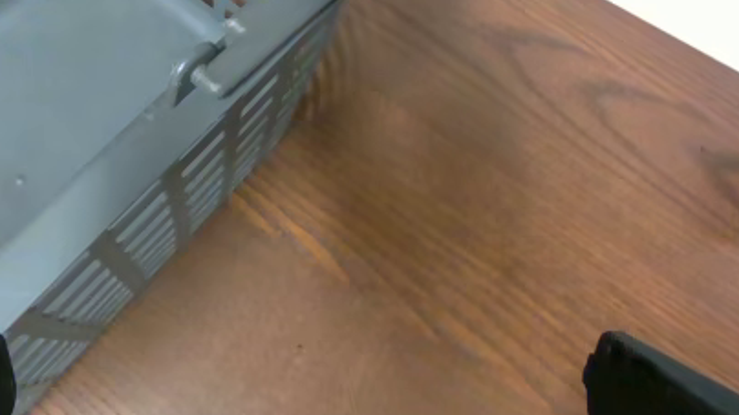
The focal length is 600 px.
With respect to the gripper tips, the lateral displacement of the grey basket seen at (72, 66) is 0.17 m left.
In the gripper's forward direction, the gap from the tips to the grey basket seen at (72, 66) measures 0.37 m.
